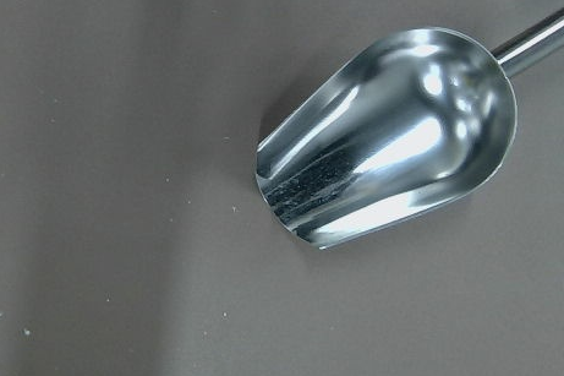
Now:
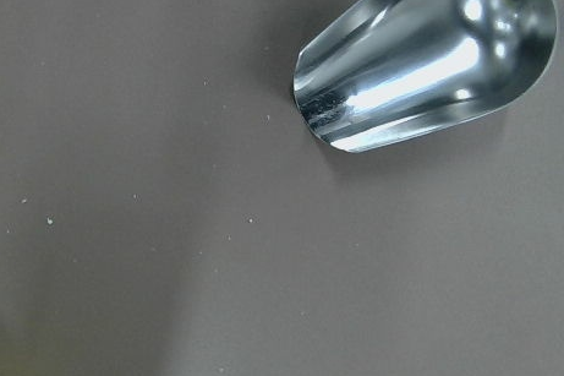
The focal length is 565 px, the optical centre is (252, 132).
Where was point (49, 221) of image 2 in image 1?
[26, 331]
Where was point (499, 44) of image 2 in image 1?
[461, 122]
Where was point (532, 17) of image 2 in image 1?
[491, 94]
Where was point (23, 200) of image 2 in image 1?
out of view
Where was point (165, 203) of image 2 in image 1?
[140, 305]
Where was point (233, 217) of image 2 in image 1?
[208, 312]
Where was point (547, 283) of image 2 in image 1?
[523, 348]
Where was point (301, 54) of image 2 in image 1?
[262, 143]
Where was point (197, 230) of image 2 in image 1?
[174, 328]
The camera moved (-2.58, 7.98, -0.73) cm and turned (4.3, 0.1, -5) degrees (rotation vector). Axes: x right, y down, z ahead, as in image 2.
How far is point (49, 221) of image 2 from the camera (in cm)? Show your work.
Match in image 1: (26, 331)
Lens distortion: small
Without the rotation = (26, 331) rotated by (-4.3, -0.1, 5) degrees = (-1, 359)
Disparity in y = 359 − 221 = 138 px
Pixels from centre = 359 − 132 = 227 px
Depth = (focal length × move down − pixels from centre × move ahead) ÷ disparity = (565 × 7.98 − 227 × (-0.73)) ÷ 138 = (4508.7 − (-165.71)) ÷ 138 = 4674.41 ÷ 138 = 33.9 cm
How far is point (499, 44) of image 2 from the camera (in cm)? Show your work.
Match in image 1: (461, 122)
Lens distortion: small
Without the rotation = (461, 122) rotated by (-4.3, -0.1, 5) degrees = (459, 183)
Disparity in y = 183 − 44 = 139 px
Pixels from centre = 183 − 132 = 51 px
Depth = (focal length × move down − pixels from centre × move ahead) ÷ disparity = (565 × 7.98 − 51 × (-0.73)) ÷ 139 = (4508.7 − (-37.23)) ÷ 139 = 4545.93 ÷ 139 = 32.7 cm
